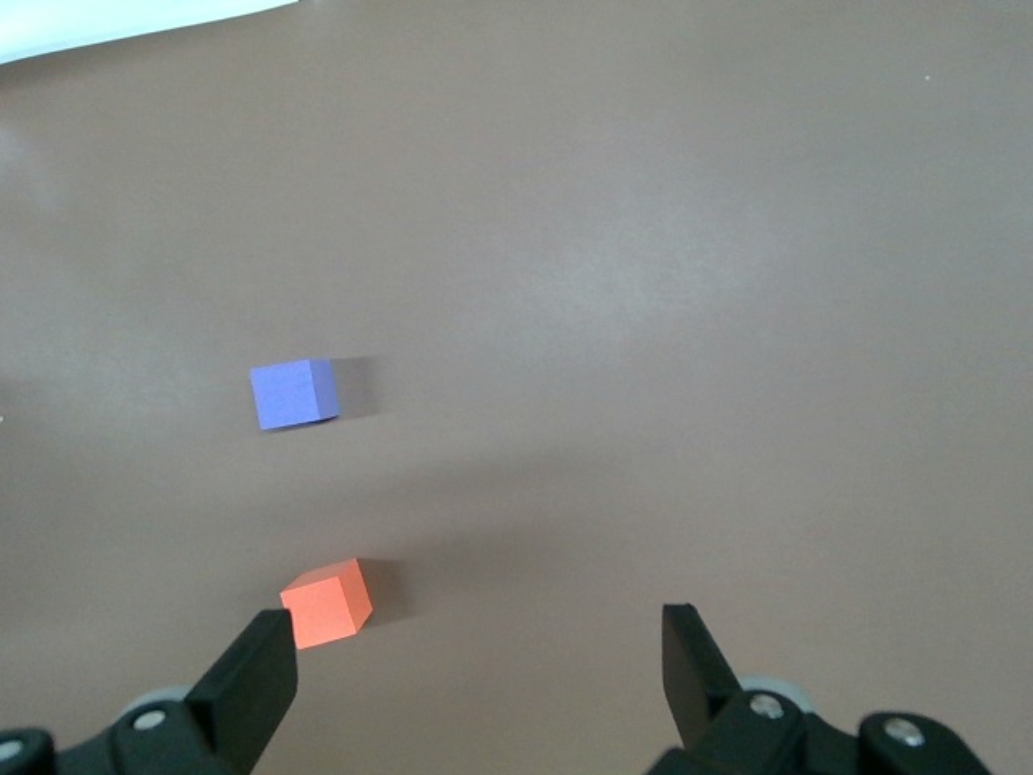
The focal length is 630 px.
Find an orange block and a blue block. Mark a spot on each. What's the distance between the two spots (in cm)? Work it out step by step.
Orange block: at (328, 604), depth: about 60.7 cm
Blue block: at (296, 391), depth: about 59.8 cm
Difference in the image plane: about 21.0 cm
Depth difference = 60.7 - 59.8 = 0.9 cm
Straight-line distance = sqrt(difference in the image plane^2 + depth difference^2) = sqrt(21.0^2 + 0.9^2) = 21.0 cm
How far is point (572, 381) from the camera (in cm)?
64.8
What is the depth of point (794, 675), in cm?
65.5
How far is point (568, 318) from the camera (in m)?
0.645
